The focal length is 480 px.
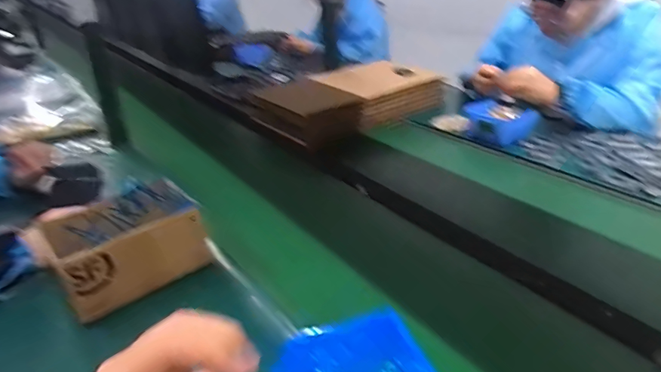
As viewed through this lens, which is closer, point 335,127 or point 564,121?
point 564,121

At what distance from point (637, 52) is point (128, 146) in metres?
1.296

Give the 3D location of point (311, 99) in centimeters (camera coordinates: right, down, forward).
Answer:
(-5.6, -25.5, 141.2)

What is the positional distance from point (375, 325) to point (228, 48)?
203.6 cm

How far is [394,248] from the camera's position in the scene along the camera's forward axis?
965 mm

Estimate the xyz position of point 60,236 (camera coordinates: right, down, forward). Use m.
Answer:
(-0.424, 0.079, 0.762)

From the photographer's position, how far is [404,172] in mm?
1223

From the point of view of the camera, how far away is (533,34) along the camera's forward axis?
1316 mm

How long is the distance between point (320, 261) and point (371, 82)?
27.09 inches

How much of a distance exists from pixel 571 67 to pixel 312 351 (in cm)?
111.8

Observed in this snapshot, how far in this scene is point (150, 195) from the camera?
2.634 ft

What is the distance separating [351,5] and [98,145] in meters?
1.183

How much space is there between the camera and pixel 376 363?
0.483 m

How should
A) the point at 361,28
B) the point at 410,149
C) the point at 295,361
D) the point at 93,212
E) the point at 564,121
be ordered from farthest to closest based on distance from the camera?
1. the point at 361,28
2. the point at 410,149
3. the point at 564,121
4. the point at 93,212
5. the point at 295,361

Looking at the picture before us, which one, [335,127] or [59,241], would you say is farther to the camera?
[335,127]

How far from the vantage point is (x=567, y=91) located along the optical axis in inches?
45.14

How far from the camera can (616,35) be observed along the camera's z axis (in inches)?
45.87

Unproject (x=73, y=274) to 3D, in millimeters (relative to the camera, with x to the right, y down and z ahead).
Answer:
(-332, 114, 626)

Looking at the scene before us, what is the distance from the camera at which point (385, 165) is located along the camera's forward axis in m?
1.258

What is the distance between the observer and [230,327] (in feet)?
0.919

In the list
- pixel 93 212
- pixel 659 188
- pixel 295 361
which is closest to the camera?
pixel 295 361

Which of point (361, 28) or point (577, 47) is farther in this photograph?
point (361, 28)

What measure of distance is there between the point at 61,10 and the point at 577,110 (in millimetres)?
2051
